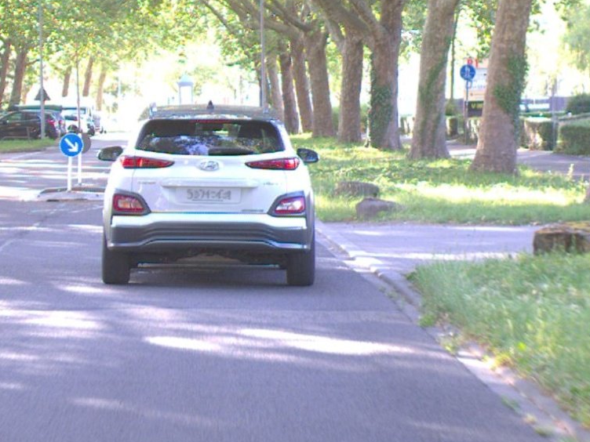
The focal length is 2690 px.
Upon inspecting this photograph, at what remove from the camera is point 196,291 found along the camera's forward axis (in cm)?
2235

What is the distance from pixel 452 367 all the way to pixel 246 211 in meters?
5.93

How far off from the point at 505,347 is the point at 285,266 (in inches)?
215

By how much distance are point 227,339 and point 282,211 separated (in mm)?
4160

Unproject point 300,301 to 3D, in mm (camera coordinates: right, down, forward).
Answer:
(49, 631, 21399)

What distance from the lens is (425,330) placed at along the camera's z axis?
18.7 meters

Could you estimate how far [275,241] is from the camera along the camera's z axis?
71.4 ft

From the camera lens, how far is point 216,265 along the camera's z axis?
2267 cm

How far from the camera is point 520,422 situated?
1328 centimetres

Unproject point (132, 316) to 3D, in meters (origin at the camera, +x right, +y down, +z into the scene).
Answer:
(-1.19, 0.69, 19.71)

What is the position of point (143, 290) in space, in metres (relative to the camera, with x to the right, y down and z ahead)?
(-1.26, 0.57, 22.31)

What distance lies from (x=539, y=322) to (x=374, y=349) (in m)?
1.09

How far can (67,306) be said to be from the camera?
66.6 feet

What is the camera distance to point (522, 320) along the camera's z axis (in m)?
17.6

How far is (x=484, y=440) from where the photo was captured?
1257 cm

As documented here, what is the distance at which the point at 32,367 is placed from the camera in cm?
1575

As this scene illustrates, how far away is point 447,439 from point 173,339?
5.22 m
